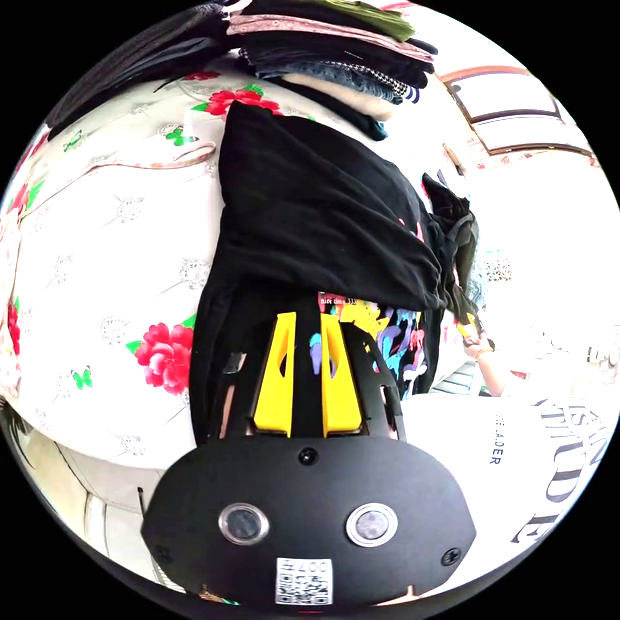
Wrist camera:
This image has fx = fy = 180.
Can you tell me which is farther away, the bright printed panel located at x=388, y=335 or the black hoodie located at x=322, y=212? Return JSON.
{"estimate": "bright printed panel"}
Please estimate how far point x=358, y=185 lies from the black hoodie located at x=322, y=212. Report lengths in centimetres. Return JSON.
{"estimate_cm": 10.2}
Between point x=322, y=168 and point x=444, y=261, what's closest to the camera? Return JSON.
{"estimate": "point x=322, y=168"}
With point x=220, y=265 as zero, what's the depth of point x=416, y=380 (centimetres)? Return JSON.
{"estimate_cm": 26.1}
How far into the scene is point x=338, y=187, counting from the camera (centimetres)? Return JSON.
{"estimate_cm": 25.5}
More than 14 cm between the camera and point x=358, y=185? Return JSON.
{"estimate": true}
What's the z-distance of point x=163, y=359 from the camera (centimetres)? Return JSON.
{"estimate_cm": 17.1}
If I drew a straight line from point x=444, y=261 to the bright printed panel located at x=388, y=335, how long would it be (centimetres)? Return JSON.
{"estimate_cm": 38.5}
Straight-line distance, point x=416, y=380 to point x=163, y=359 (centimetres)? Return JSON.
{"estimate_cm": 56.4}
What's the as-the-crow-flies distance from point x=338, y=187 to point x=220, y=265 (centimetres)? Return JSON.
{"estimate_cm": 22.4}
